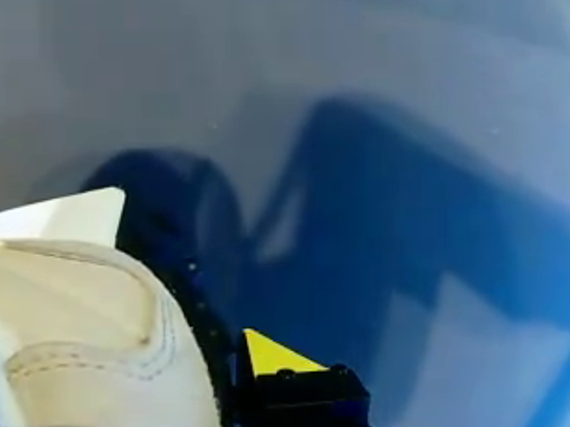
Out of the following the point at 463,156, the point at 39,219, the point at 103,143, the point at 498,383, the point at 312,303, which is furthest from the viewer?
the point at 498,383

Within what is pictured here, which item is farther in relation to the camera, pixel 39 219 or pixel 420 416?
pixel 420 416

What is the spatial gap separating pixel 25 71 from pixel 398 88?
0.195 metres

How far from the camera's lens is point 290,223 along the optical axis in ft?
0.595

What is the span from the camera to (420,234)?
0.706ft

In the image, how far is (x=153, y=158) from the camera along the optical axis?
0.156 metres

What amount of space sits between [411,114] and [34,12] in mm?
207

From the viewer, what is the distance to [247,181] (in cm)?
17.3

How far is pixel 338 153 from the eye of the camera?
0.634ft

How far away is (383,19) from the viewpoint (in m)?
0.212

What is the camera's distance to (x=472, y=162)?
0.238 m

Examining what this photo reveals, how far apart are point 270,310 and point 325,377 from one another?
0.081 m

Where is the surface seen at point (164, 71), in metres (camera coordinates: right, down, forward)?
(-0.052, -0.063, 0.158)

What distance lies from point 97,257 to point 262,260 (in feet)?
0.324

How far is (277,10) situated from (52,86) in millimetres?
118

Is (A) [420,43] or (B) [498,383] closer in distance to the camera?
(A) [420,43]

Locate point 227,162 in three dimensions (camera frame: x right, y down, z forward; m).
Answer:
(-0.025, -0.022, 0.170)

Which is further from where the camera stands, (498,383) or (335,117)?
(498,383)

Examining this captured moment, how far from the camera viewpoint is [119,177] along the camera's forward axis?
150mm

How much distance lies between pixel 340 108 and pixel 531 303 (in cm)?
23.3

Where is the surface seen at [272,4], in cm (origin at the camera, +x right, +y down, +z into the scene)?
(-0.3, -10.7, 18.2)

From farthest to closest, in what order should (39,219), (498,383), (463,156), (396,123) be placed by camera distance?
(498,383) → (463,156) → (396,123) → (39,219)

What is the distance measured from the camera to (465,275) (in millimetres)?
232
